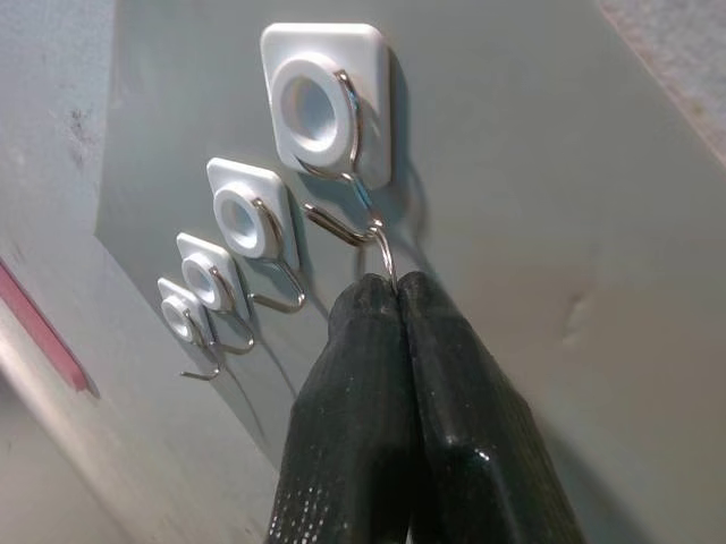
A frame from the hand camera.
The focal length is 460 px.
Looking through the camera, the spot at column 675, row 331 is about 9.7 cm away.
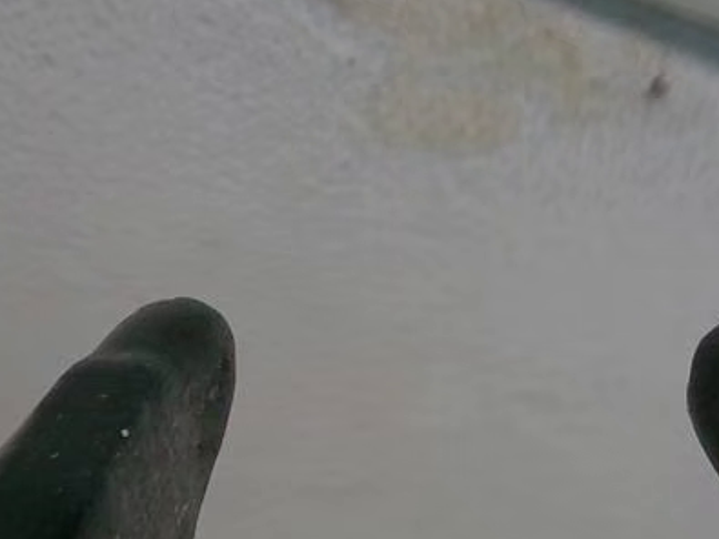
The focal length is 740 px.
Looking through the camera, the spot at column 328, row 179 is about 19.8 cm away.
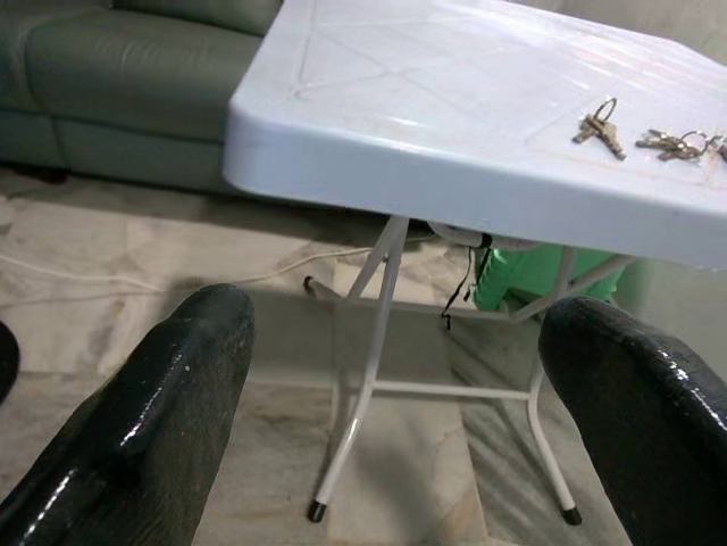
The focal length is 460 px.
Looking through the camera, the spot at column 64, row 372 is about 85.7 cm away.
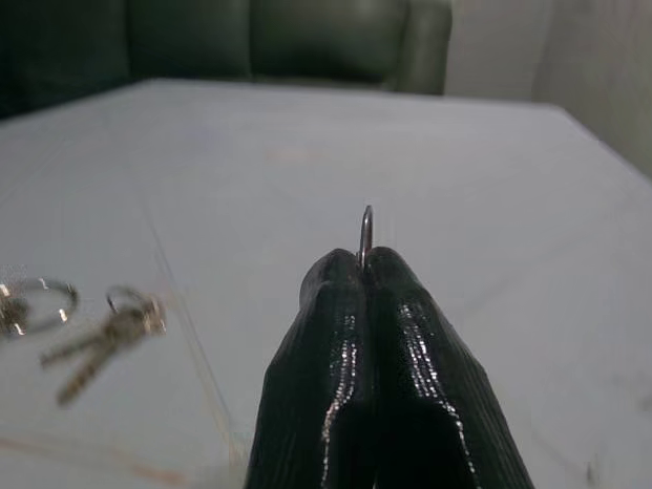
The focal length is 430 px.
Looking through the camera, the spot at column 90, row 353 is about 20.4 cm away.
